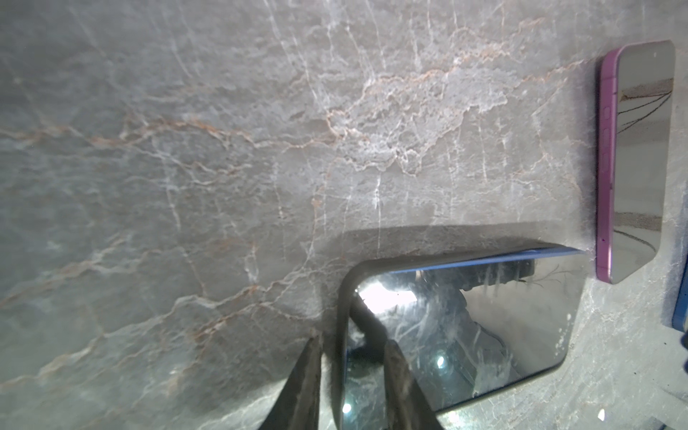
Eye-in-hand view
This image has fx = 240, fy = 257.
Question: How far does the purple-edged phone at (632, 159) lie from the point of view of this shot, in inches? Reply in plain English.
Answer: The distance between the lens and the purple-edged phone at (632, 159) is 6.3in.

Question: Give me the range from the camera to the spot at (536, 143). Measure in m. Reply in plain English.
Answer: The distance between the lens and the spot at (536, 143) is 0.135m.

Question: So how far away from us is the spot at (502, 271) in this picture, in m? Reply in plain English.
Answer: Seen from the camera, the spot at (502, 271) lies at a depth of 0.114m.

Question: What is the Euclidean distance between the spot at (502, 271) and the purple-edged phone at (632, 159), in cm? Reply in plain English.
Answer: The estimated distance from the purple-edged phone at (632, 159) to the spot at (502, 271) is 13.9cm.

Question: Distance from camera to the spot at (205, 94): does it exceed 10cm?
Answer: No.

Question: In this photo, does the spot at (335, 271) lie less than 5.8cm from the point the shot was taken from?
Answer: No.

